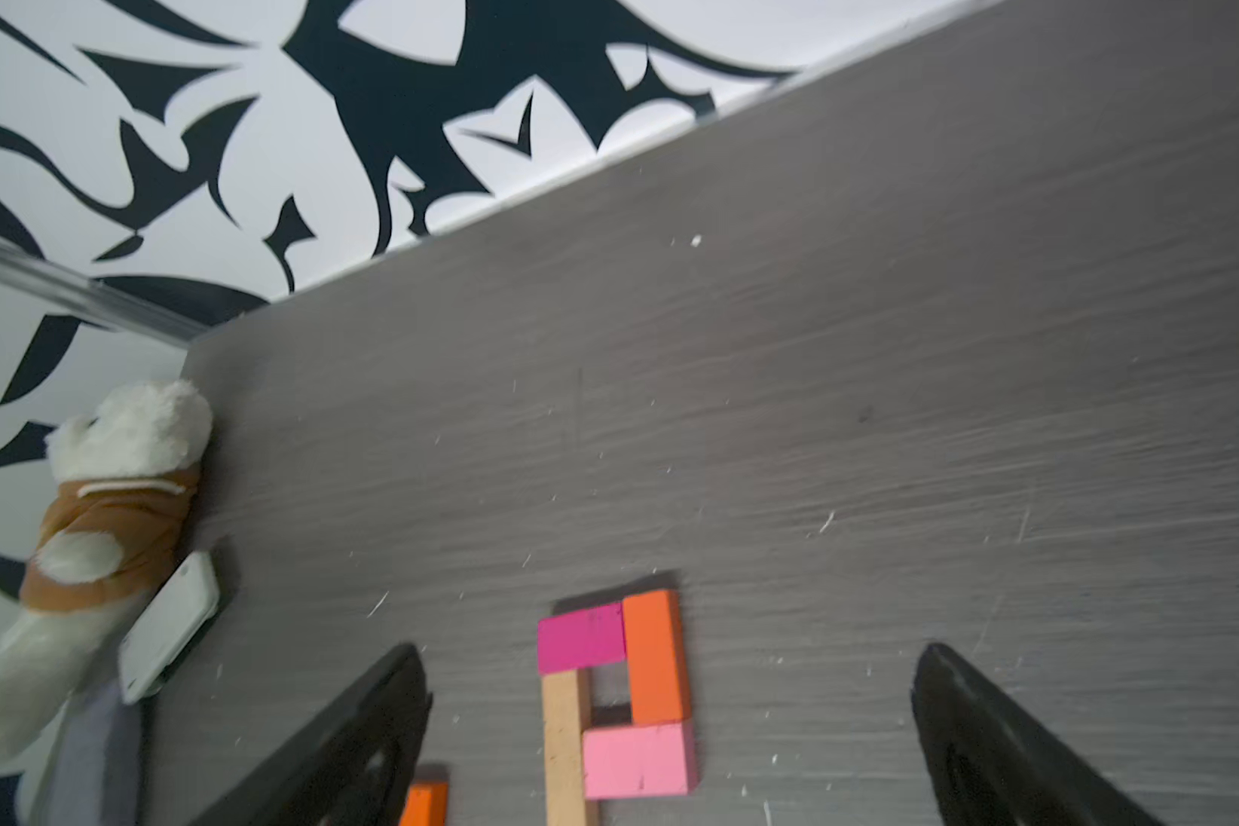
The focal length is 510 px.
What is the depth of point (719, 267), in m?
0.373
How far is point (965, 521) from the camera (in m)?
0.254
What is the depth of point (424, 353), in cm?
48.1
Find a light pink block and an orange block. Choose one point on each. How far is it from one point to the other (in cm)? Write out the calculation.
Light pink block: at (637, 758), depth ≈ 26.5 cm
Orange block: at (653, 610), depth ≈ 28.7 cm
Gap across the image ≈ 6.3 cm
Depth gap = 28.7 - 26.5 = 2.2 cm
Distance = √(gap across the image² + depth gap²) = √(6.3² + 2.2²) = 6.7 cm
